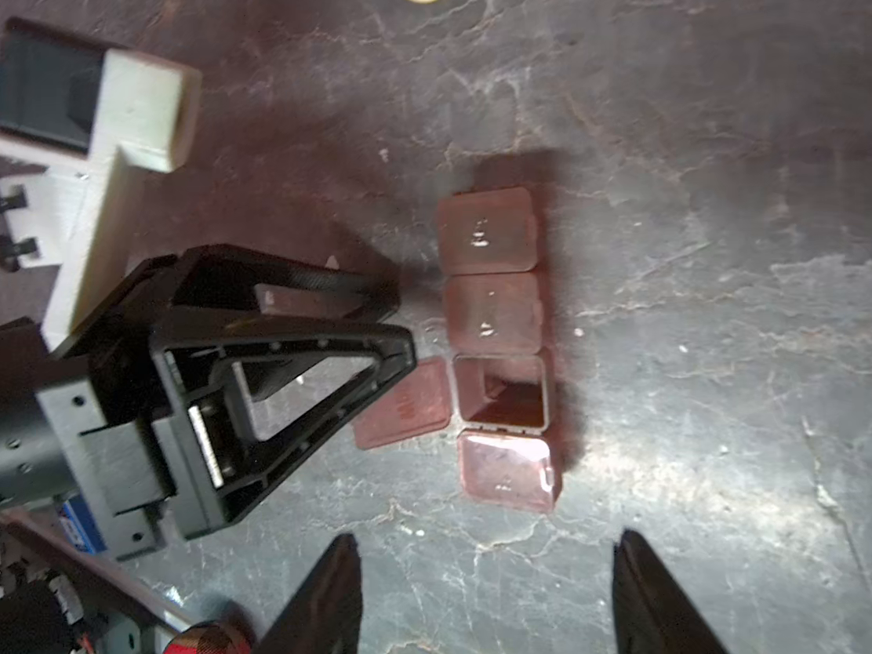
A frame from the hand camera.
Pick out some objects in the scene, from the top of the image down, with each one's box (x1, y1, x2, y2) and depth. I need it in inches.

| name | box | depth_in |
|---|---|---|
| brown plastic lid | [437, 187, 539, 275] | 7.6 |
| brown plastic lid | [445, 273, 544, 354] | 7.8 |
| brown plastic container | [452, 355, 551, 435] | 8.3 |
| brown plastic lid | [458, 430, 558, 513] | 8.0 |

